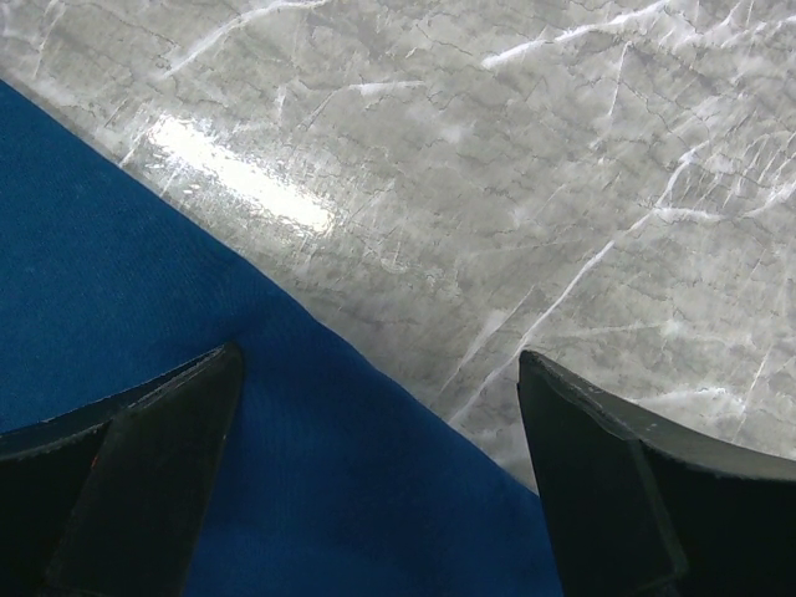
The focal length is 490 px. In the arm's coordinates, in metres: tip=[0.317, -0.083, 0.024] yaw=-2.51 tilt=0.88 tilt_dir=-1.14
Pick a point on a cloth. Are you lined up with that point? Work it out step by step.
Cloth: pixel (350, 494)
Spot straight below the gripper: (368, 353)
Error right in the picture ≈ -0.007 m
Error up in the picture ≈ -0.045 m
Picture right, in the arm's axes = (cos(yaw), sin(yaw)) = (cos(-2.51), sin(-2.51)) = (-0.807, -0.590)
Picture up, in the arm's axes = (-sin(yaw), cos(yaw)) = (0.590, -0.807)
Move = error right × picture right + error up × picture up = -0.007 × (-0.807, -0.590) + (-0.045) × (0.590, -0.807) = (-0.021, 0.040) m
Goal = tip + move = (0.317, -0.083) + (-0.021, 0.040) = (0.296, -0.043) m
Distance to move = √((-0.021)² + 0.040²) = 0.045 m
Lined up (within 0.02 m)? 0.045 ≥ 0.02, so no
